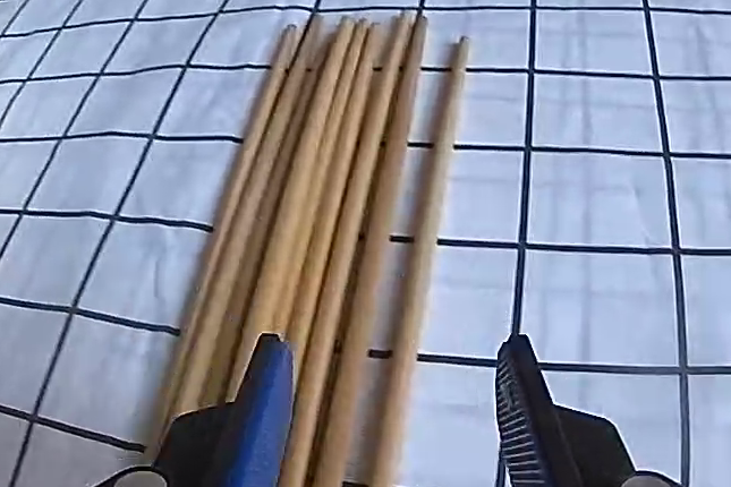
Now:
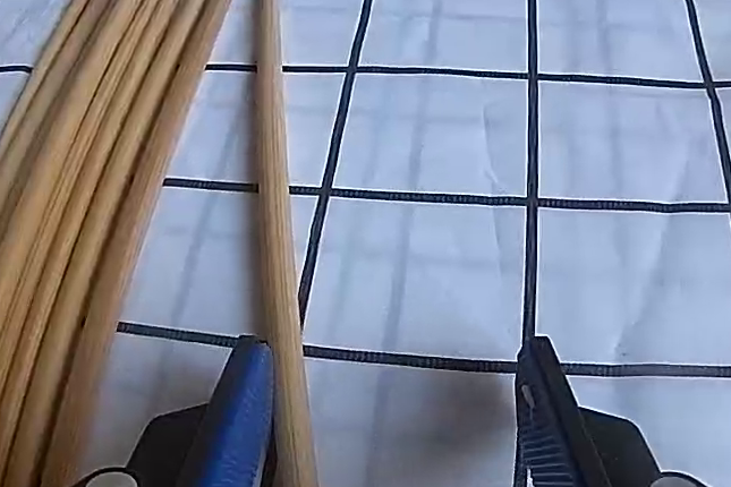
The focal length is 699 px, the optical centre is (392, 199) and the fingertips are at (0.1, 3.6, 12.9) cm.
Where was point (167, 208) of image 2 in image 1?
[392, 259]
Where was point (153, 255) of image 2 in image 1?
[385, 296]
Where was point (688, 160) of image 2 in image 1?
out of view
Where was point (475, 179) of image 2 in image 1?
[633, 235]
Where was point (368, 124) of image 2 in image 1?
[547, 192]
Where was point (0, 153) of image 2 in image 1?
[230, 212]
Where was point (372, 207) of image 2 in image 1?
[559, 257]
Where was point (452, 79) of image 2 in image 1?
[606, 157]
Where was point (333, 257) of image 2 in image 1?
[535, 295]
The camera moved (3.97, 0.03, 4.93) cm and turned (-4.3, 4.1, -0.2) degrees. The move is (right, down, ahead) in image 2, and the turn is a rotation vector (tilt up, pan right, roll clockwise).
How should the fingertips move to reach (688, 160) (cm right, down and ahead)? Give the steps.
Same point in image 1: out of view, so can't triangulate
Estimated depth: about 15.5 cm
Right of the camera: about 7.0 cm
Down from the camera: about -0.9 cm
Offset = (right, down, depth) - fingertips = (7.0, -0.9, 15.5) - (0.1, 3.6, 12.9) = (6.9, -4.5, 2.6) cm
If I closed now, would that point be between the fingertips? no
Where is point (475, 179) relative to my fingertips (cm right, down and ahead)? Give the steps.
Same point in image 1: (633, 235)
Lens distortion: too large to triangulate
Estimated depth: about 15.9 cm
Right of the camera = (x - centre x) * depth / focal length = (475 - 392) * 15.9 / 699 = 1.9 cm
Down from the camera = (y - centre y) * depth / focal length = (179 - 199) * 15.9 / 699 = -0.5 cm
Offset = (right, down, depth) - fingertips = (1.9, -0.5, 15.9) - (0.1, 3.6, 12.9) = (1.8, -4.1, 3.0) cm
If I closed now, would that point be between the fingertips? no
